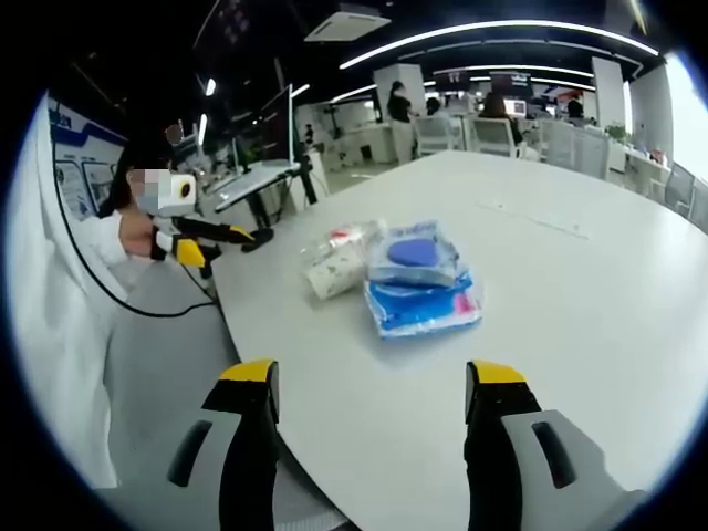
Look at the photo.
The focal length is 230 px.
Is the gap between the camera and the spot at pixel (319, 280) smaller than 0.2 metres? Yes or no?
no
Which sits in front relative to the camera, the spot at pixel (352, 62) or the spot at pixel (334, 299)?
the spot at pixel (334, 299)
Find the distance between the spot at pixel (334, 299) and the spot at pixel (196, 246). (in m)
~0.212 metres
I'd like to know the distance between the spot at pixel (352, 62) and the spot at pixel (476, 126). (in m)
~3.886 metres
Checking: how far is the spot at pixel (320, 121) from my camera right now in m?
~4.607 metres
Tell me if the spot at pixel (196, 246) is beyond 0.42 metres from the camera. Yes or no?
no
